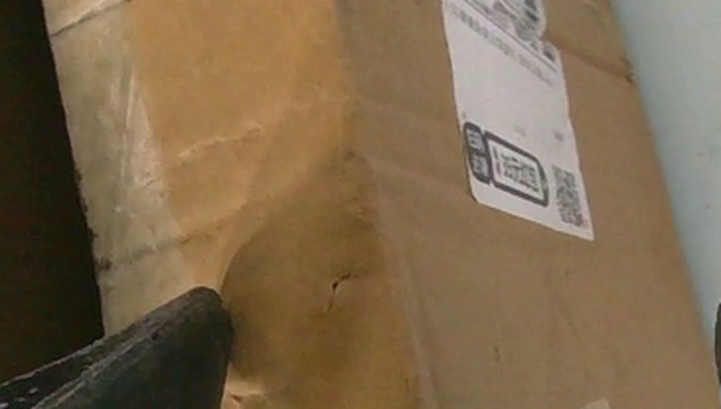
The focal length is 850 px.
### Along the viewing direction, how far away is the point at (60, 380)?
4.3 in from the camera.

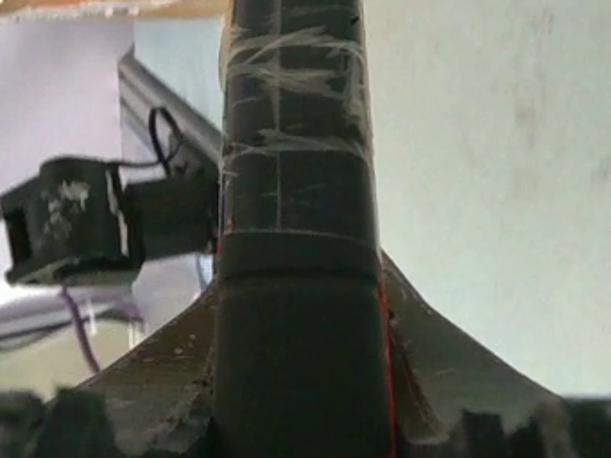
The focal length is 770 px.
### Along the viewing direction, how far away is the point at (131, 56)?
32.1 in from the camera.

